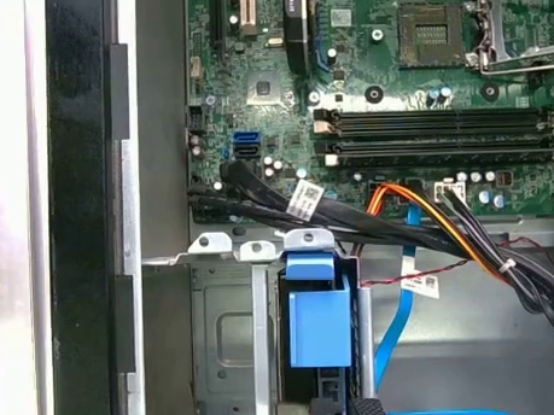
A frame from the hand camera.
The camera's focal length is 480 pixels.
1. Check whether the distance from the camera to the spot at (297, 284) exceeds 80 mm.
Yes
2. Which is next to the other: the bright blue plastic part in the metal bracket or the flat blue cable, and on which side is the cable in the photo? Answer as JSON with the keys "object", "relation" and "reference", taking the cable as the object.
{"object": "flat blue cable", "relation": "to the right of", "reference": "bright blue plastic part"}
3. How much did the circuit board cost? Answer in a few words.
Can't tell from the photo.
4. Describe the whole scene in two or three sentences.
The photo looks down into an opened desktop computer, with a green circuit board across the top and a metal case around it. Black, orange and blue cables run across the middle and right side, and a bright blue plastic part sits in a metal bracket near the bottom centre. A black and silver edge runs down the left side.
5. the depth at the spot at (353, 284)?
176 mm
